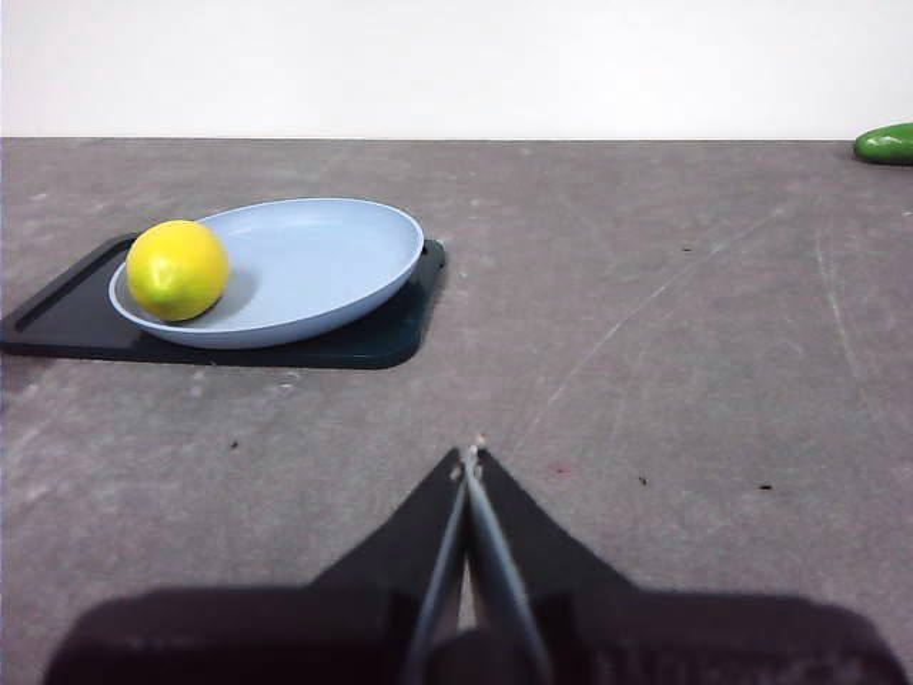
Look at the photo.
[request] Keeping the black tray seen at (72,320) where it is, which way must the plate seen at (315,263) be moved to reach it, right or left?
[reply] Left
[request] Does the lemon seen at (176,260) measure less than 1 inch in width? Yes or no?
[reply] No
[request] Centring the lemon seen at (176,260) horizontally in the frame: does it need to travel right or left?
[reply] Right
